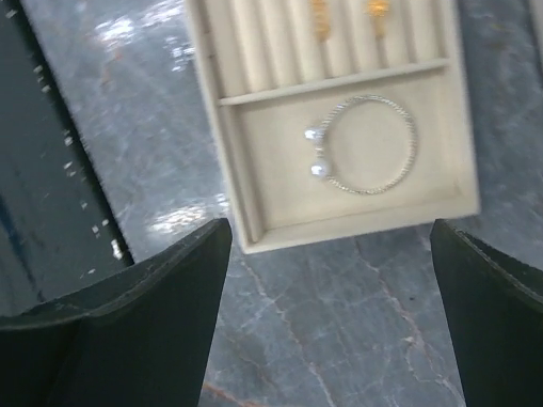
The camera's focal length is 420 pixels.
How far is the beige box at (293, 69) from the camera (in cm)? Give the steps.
Actual span ≈ 13.4 cm
Edges: (200, 85), (459, 41)
Span in pixels = √((459 - 200)² + (85 - 41)²) = 263 px
Depth = focal length · actual span / span in pixels = 420 · 13.4 / 263 = 21.4 cm
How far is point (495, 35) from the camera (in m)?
0.236
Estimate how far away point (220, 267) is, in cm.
13.9
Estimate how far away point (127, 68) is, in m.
0.242
